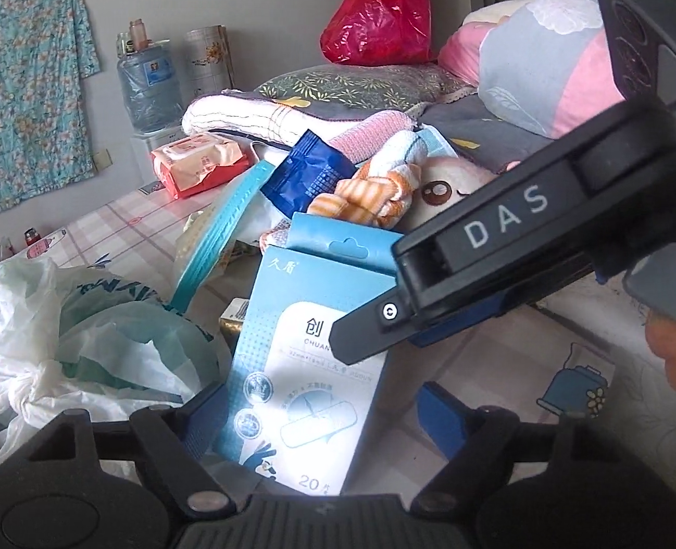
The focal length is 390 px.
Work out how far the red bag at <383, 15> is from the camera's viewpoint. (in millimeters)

658

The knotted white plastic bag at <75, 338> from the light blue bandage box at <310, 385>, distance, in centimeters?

12.0

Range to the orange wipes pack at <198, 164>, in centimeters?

49.8

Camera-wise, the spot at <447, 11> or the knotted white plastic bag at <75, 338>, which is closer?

knotted white plastic bag at <75, 338>

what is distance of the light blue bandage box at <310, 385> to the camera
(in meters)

0.169

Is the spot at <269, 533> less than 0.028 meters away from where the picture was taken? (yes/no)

no

